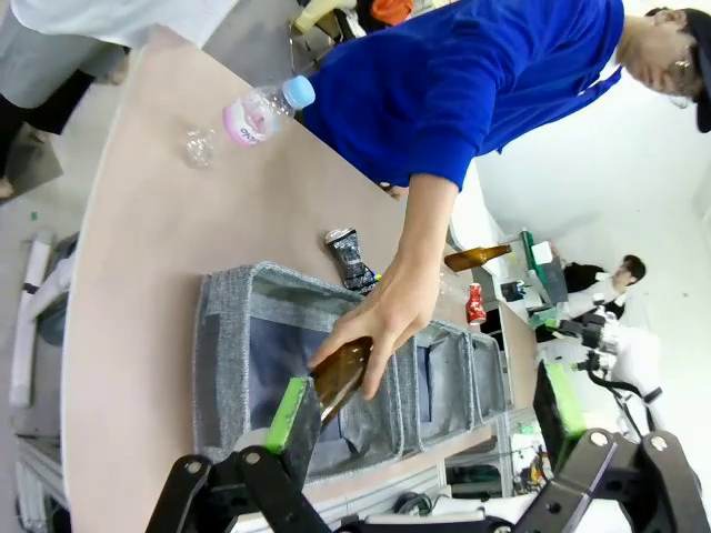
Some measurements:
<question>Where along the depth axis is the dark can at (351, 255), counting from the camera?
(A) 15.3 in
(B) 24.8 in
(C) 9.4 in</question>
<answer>B</answer>
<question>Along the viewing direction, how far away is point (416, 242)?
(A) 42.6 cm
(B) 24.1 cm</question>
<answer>A</answer>
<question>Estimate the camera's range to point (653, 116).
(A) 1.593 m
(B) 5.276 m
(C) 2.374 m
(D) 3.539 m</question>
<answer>C</answer>
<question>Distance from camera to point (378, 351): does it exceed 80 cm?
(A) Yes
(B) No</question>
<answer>B</answer>
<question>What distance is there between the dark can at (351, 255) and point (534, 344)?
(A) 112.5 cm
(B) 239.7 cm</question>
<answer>B</answer>
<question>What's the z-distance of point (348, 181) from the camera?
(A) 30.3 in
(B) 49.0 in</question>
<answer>A</answer>
